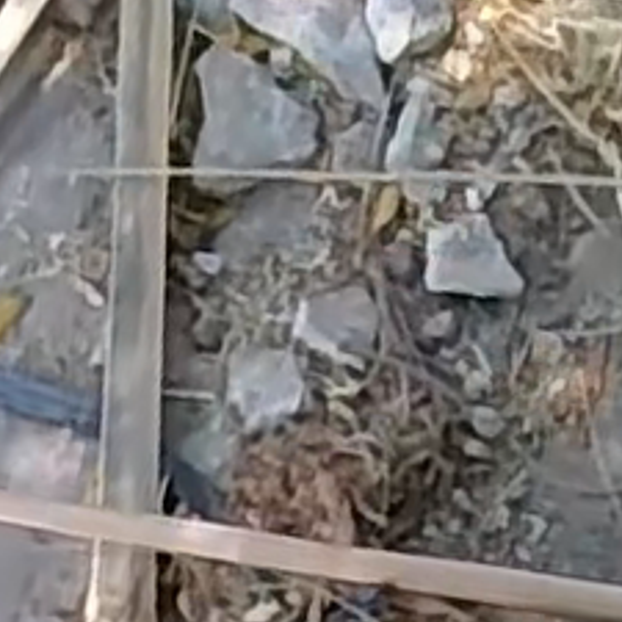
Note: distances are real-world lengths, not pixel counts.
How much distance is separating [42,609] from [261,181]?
11.39 inches

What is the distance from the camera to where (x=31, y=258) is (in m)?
1.015

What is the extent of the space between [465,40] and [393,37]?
5.0 centimetres

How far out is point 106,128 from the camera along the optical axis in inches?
41.67

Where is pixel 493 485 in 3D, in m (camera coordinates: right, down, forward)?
(0.103, 0.099, 0.899)

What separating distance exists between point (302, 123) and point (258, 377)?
0.540 ft

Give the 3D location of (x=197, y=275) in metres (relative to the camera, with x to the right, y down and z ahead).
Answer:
(-0.069, -0.022, 0.991)

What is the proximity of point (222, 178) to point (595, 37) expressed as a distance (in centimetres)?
25.3

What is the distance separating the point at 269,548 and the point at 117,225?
0.235 m

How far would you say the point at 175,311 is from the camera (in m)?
0.978

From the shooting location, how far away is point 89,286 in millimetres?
995

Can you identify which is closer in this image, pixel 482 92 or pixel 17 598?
pixel 17 598

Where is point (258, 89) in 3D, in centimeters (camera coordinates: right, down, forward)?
(-3.3, -14.0, 101.1)

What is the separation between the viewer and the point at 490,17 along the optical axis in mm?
1021

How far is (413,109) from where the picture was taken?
39.11 inches

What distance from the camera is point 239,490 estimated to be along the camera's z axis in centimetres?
88.9

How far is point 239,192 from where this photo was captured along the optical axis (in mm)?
1005

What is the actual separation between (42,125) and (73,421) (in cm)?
21.8

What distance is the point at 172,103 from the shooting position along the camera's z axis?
3.324 ft
